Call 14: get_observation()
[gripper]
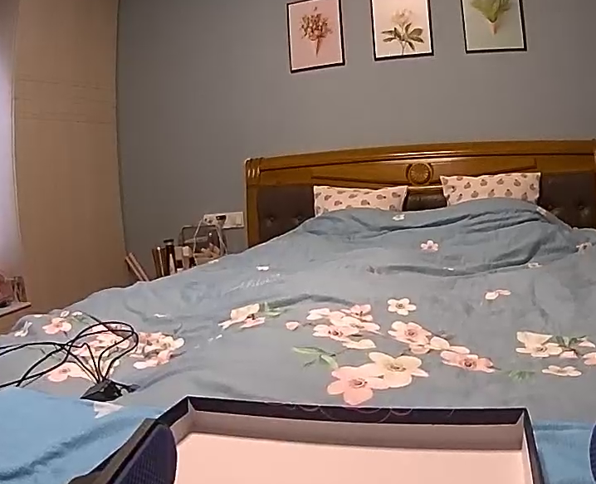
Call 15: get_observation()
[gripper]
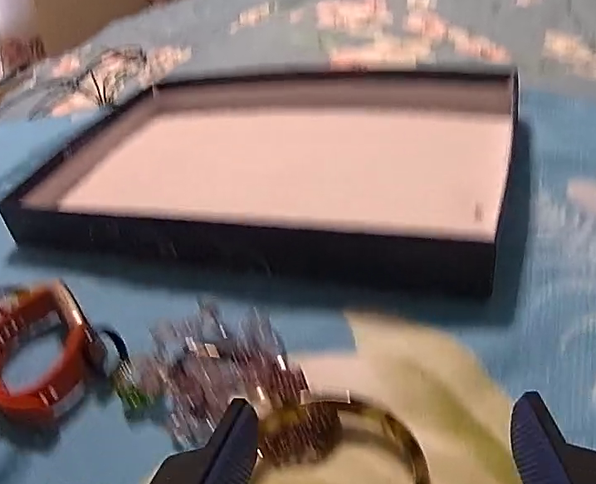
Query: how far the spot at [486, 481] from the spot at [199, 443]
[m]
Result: 0.09 m.
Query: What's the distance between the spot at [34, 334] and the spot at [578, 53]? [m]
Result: 0.80 m.
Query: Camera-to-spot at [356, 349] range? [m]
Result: 0.18 m.
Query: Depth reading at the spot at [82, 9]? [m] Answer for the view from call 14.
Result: 2.67 m.
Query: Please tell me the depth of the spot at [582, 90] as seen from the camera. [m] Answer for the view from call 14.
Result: 2.05 m.
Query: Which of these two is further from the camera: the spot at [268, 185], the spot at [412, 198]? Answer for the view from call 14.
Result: The spot at [268, 185].
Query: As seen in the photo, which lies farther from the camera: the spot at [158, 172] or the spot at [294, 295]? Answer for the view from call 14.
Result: The spot at [158, 172].
